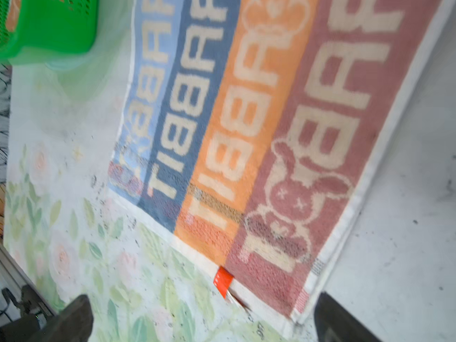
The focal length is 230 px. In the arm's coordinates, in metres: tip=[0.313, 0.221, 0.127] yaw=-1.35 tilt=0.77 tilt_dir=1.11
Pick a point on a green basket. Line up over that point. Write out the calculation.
Green basket: at (56, 28)
Where the gripper would land: (284, 240)
Offset right in the picture ≈ -0.257 m
Offset up in the picture ≈ 0.212 m
Picture right, in the arm's axes = (cos(yaw), sin(yaw)) = (cos(-1.35), sin(-1.35)) = (0.219, -0.976)
Picture up, in the arm's axes = (-sin(yaw), cos(yaw)) = (0.976, 0.219)
Move = offset right * picture right + offset up * picture up = -0.257 * (0.219, -0.976) + 0.212 * (0.976, 0.219) = (0.151, 0.297) m
Goal = tip + move = (0.313, 0.221) + (0.151, 0.297) = (0.464, 0.518) m
Length of the move = sqrt(0.151^2 + 0.297^2) = 0.333 m
Lined up before the move (within 0.02 m)? 0.333 >= 0.02, so no
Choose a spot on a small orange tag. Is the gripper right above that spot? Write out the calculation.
Small orange tag: at (224, 278)
Where the gripper would land: (284, 240)
Offset right in the picture ≈ -0.051 m
Offset up in the picture ≈ -0.038 m
Picture right, in the arm's axes = (cos(yaw), sin(yaw)) = (cos(-1.35), sin(-1.35)) = (0.219, -0.976)
Picture up, in the arm's axes = (-sin(yaw), cos(yaw)) = (0.976, 0.219)
Move = offset right * picture right + offset up * picture up = -0.051 * (0.219, -0.976) + (-0.038) * (0.976, 0.219) = (-0.048, 0.041) m
Goal = tip + move = (0.313, 0.221) + (-0.048, 0.041) = (0.265, 0.262) m
Length of the move = sqrt((-0.048)^2 + 0.041^2) = 0.063 m
Lined up (within 0.02 m)? 0.063 >= 0.02, so no
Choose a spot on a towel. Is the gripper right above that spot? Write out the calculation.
Towel: at (280, 54)
Where the gripper would land: (284, 240)
Offset right in the picture ≈ -0.004 m
Offset up in the picture ≈ 0.135 m
Picture right, in the arm's axes = (cos(yaw), sin(yaw)) = (cos(-1.35), sin(-1.35)) = (0.219, -0.976)
Picture up, in the arm's axes = (-sin(yaw), cos(yaw)) = (0.976, 0.219)
Move = offset right * picture right + offset up * picture up = -0.004 * (0.219, -0.976) + 0.135 * (0.976, 0.219) = (0.131, 0.033) m
Goal = tip + move = (0.313, 0.221) + (0.131, 0.033) = (0.444, 0.254) m
Length of the move = sqrt(0.131^2 + 0.033^2) = 0.135 m
Lined up (within 0.02 m)? 0.135 >= 0.02, so no
